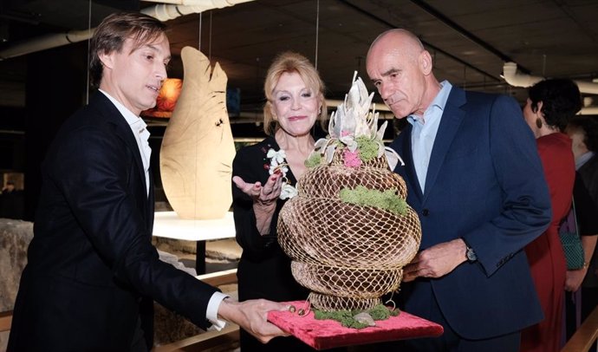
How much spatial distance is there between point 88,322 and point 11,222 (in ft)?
8.21

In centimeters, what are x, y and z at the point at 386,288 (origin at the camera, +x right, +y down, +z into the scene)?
(20, 26, 120)

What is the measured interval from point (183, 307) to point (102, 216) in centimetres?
28

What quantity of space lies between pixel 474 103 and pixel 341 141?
616 millimetres

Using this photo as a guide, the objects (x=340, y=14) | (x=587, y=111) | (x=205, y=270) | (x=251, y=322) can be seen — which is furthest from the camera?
(x=587, y=111)

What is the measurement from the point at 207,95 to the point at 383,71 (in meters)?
2.23

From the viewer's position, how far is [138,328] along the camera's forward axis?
1.51 metres

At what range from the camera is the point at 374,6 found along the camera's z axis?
5168mm

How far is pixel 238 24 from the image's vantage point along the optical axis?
17.9 ft

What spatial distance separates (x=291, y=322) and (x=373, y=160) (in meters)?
0.42

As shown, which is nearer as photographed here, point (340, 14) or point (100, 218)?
point (100, 218)

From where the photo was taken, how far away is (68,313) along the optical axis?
50.6 inches

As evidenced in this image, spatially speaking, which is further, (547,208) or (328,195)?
(547,208)

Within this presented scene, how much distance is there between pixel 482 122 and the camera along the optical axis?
1.57 m

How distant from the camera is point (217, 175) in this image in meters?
3.64

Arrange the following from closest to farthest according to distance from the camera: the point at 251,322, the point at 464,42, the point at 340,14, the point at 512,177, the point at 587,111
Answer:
the point at 251,322 < the point at 512,177 < the point at 340,14 < the point at 464,42 < the point at 587,111

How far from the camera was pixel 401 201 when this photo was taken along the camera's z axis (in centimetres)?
117

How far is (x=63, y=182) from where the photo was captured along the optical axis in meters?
1.25

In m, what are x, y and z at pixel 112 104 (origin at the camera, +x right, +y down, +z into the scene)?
(-0.49, -0.19, 1.39)

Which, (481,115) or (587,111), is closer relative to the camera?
(481,115)

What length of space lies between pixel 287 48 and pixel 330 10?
0.88 m

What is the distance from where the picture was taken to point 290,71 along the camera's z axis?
1.92 metres

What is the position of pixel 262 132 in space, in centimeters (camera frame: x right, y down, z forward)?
(-22, -27, 321)
